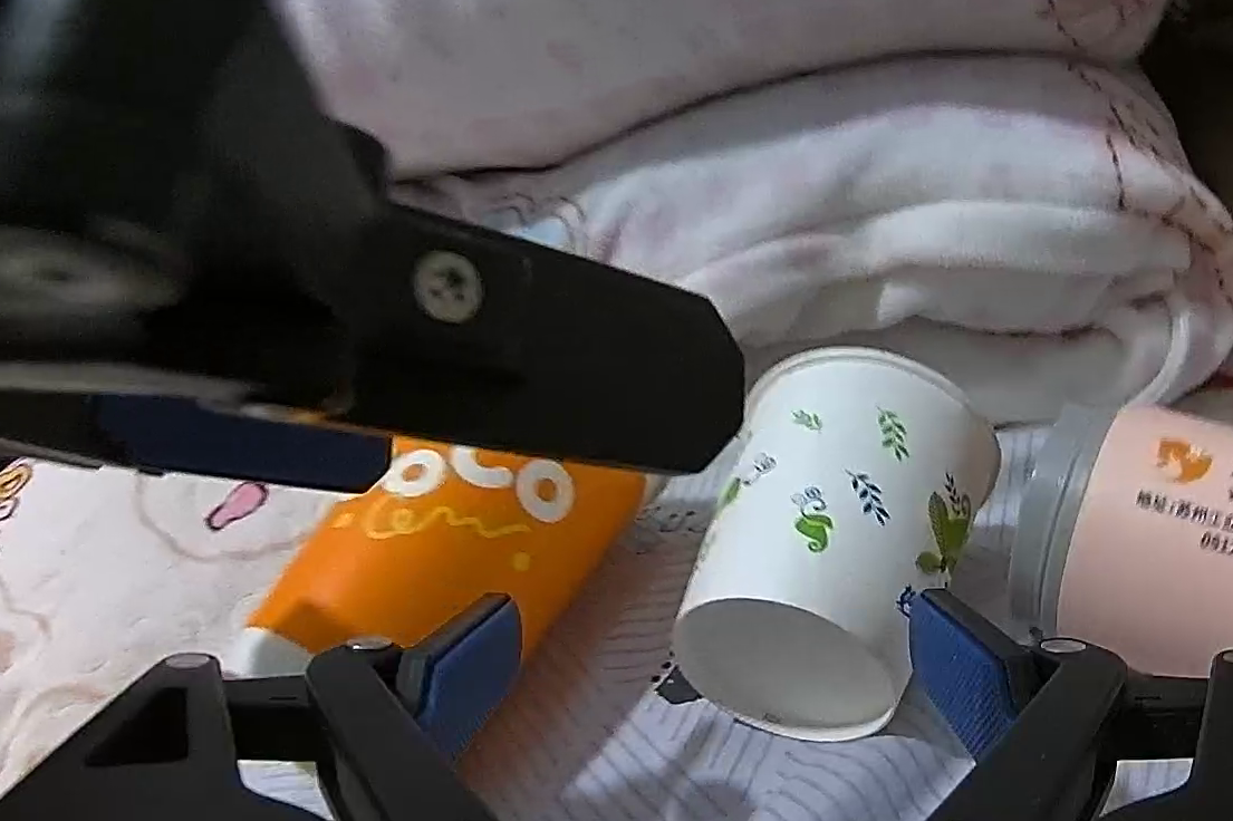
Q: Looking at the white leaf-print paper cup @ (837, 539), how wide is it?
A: I'd say 55 mm.
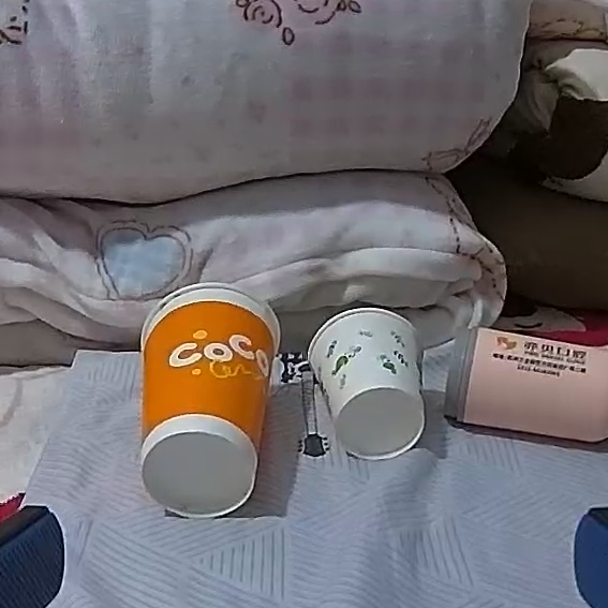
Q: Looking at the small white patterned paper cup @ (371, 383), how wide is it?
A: I'd say 59 mm.
